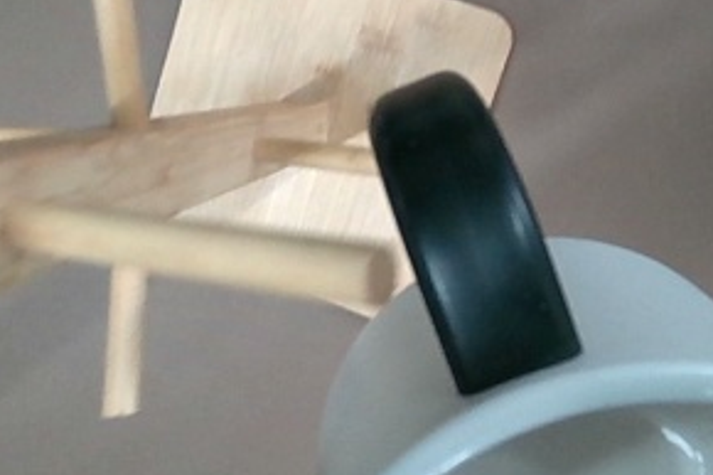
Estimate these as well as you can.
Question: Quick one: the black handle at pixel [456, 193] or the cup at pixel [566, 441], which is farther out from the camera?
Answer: The cup is the farther one.

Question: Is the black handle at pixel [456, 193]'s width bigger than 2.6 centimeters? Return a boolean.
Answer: false

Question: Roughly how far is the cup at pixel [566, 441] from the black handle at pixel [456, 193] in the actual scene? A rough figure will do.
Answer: 0.10 meters or so.

